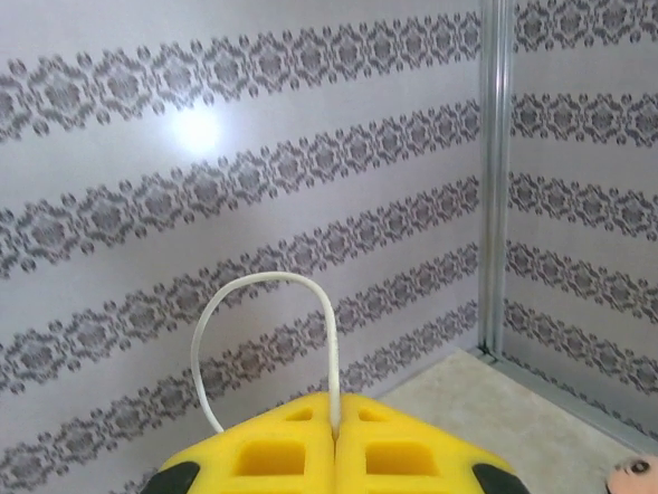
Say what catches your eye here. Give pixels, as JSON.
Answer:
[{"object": "white cable", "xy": [260, 277]}]

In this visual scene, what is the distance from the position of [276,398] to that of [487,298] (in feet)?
1.590

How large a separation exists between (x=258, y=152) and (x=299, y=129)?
2.67 inches

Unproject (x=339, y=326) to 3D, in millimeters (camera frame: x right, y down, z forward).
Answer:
(17, 135, 740)

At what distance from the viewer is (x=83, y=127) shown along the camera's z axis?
468mm

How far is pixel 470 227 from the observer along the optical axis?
84.5 centimetres

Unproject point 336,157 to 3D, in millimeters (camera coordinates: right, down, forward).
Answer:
(11, -131, 645)

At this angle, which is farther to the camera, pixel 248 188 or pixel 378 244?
pixel 378 244

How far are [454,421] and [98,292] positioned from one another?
1.971ft

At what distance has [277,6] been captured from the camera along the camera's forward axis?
0.541m

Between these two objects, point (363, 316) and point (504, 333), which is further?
point (504, 333)

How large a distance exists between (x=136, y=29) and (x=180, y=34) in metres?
0.045

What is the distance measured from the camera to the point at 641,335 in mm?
685

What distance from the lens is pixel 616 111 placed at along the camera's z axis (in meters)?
0.613

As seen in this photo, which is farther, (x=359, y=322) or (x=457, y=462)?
(x=359, y=322)

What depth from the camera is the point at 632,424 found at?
29.24 inches

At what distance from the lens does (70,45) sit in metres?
0.443

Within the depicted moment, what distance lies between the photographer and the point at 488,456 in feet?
0.215
